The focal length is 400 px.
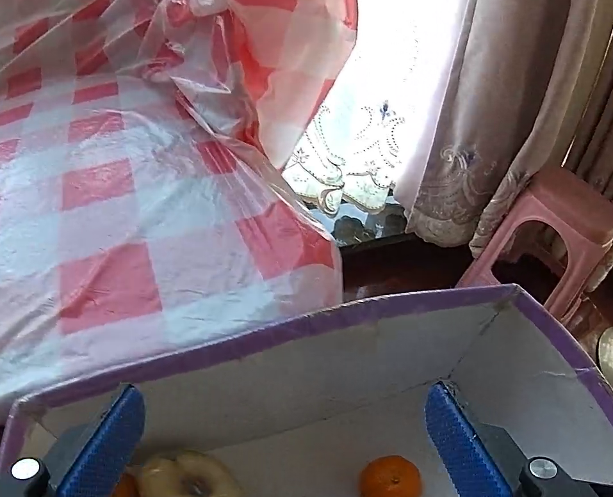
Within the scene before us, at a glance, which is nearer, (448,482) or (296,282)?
(296,282)

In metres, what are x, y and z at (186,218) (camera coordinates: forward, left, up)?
(0.240, 0.075, 0.020)

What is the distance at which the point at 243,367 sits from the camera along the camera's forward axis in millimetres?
188

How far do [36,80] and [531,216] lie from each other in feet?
3.542

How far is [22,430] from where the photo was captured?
0.127 m

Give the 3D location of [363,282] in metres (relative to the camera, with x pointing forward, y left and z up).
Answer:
(1.148, -0.168, -0.098)

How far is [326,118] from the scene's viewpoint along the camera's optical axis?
986mm

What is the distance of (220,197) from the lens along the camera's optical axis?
10.23 inches

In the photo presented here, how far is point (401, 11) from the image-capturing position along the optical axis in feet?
2.590

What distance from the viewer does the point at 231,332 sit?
182 mm

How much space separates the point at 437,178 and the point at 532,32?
1.583ft

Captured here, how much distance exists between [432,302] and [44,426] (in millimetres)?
218

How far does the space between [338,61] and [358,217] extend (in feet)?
2.975

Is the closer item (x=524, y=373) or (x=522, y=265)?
(x=524, y=373)

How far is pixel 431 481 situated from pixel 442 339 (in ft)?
0.342

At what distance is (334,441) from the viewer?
0.252m

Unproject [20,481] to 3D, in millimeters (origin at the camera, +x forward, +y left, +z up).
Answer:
(53, 58, -46)

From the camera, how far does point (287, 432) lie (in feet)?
0.831

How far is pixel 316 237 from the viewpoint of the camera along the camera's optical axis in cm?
23.5

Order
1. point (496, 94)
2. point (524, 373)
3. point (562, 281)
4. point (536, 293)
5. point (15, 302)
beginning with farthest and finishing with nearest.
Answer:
point (536, 293) → point (562, 281) → point (496, 94) → point (524, 373) → point (15, 302)

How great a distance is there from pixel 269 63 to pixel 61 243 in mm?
222

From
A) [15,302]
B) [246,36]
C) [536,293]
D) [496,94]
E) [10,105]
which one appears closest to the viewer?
[15,302]

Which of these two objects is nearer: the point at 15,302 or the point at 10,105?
the point at 15,302
